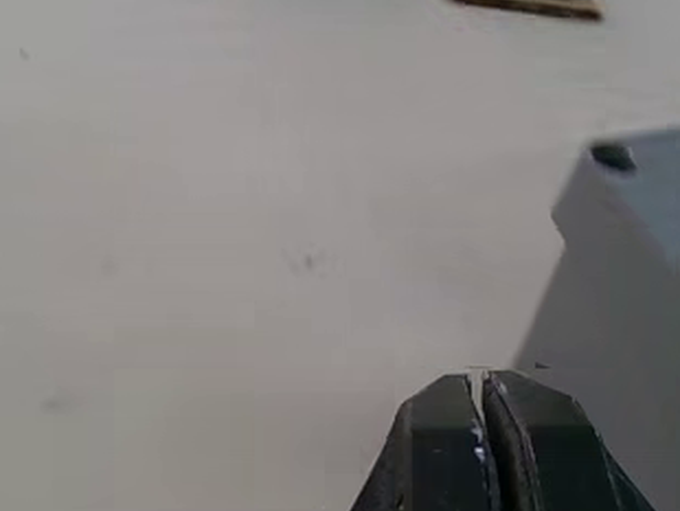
Give me the depth of the spot at (x=363, y=18). Use a full sentence.
Answer: The estimated depth of the spot at (x=363, y=18) from the camera is 25.8 cm.
Is the spot at (x=481, y=481) further away from the camera than the spot at (x=670, y=246)?
Answer: no
What is the distance between the camera and the spot at (x=510, y=42)? Use a full sentence.
Answer: The spot at (x=510, y=42) sits 26.2 cm from the camera.
